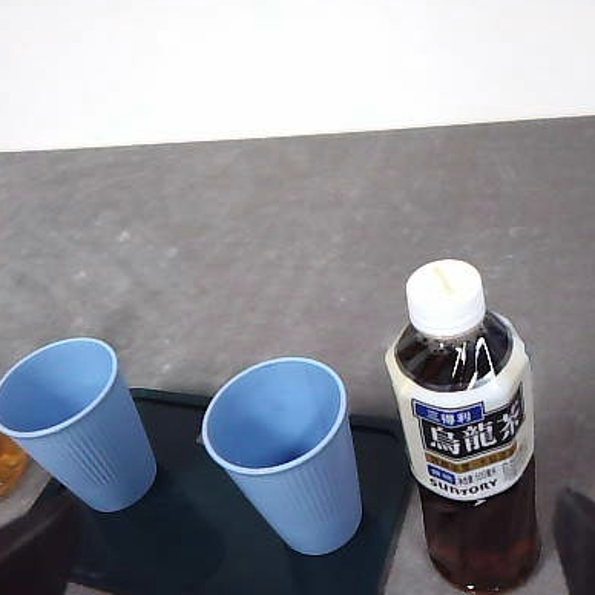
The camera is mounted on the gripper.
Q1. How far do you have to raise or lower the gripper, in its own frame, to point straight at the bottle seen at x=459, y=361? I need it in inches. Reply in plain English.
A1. The gripper's vertical error to the bottle seen at x=459, y=361, expressed in its own frame, is 1.4 inches down.

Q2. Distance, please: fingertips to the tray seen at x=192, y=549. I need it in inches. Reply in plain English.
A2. The tray sits 14.0 inches from the gripper's fingertips.

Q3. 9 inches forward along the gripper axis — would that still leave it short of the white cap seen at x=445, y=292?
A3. no

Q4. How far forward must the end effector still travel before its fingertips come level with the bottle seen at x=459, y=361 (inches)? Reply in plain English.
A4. For the fingertips to be even with the bottle seen at x=459, y=361, the arm must advance 6.3 inches.

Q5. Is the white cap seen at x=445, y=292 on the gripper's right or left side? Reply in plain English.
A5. In this image, the white cap seen at x=445, y=292 sits on the gripper's right.

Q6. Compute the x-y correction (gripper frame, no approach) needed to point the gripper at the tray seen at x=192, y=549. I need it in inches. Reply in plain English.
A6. To center the tray seen at x=192, y=549 on the tool axis, the gripper moves 3.2 inches left and 8.5 inches down.

